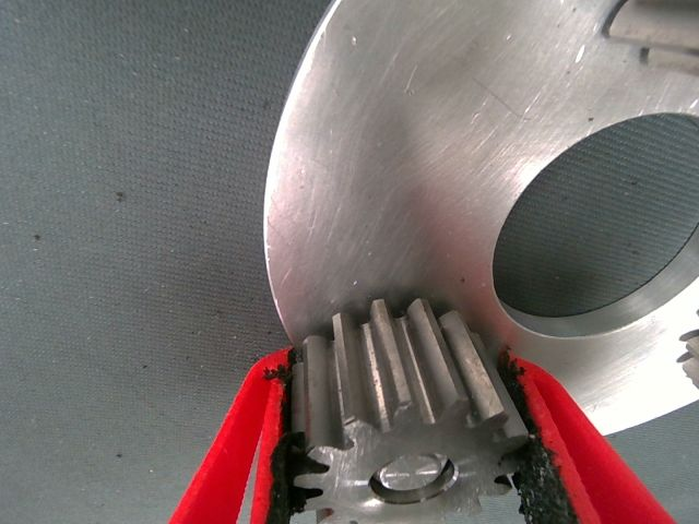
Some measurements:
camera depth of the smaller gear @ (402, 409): 0.068 meters
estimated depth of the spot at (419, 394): 0.071 meters
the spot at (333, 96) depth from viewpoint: 0.069 meters
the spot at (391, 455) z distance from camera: 0.072 meters
